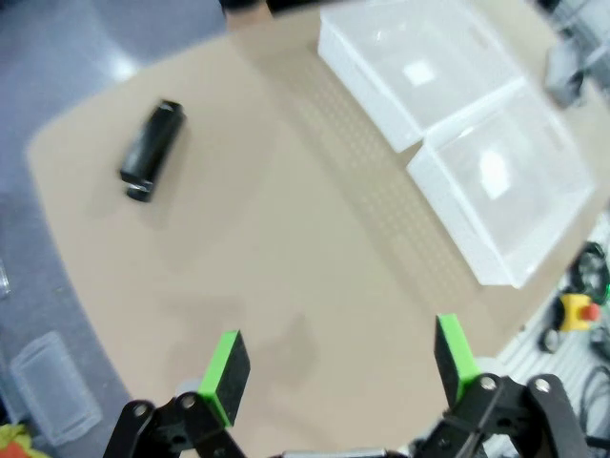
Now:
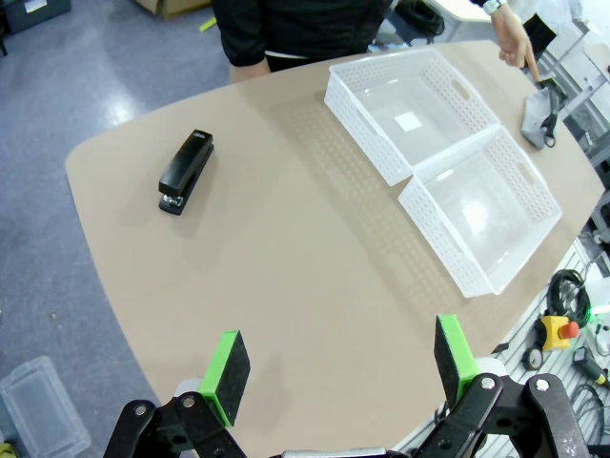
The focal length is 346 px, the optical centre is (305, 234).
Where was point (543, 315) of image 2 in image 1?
[562, 292]
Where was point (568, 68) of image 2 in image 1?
[586, 18]
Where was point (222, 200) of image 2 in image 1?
[197, 180]
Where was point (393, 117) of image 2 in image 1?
[400, 69]
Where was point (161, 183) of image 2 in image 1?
[121, 171]
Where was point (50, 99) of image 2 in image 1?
[42, 68]
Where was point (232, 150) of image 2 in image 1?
[208, 119]
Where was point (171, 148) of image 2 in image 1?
[138, 123]
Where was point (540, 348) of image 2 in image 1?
[558, 329]
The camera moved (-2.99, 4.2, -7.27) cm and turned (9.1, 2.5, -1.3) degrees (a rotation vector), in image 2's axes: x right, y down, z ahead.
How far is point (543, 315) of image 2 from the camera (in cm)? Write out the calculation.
Match in image 1: (562, 292)
Lens distortion: too large to triangulate
Depth by eye ≈ 69.3 cm
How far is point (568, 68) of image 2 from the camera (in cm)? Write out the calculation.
Match in image 1: (586, 18)
Lens distortion: too large to triangulate
Depth by eye ≈ 249.0 cm
